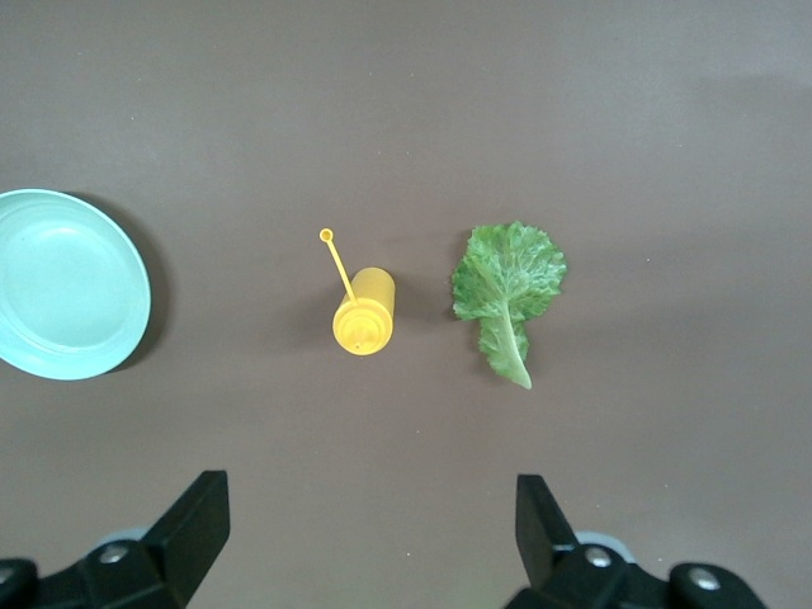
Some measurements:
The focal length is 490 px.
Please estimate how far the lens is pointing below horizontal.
76 degrees
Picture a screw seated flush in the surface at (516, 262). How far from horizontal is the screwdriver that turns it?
75 degrees
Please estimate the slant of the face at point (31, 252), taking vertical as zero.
87 degrees
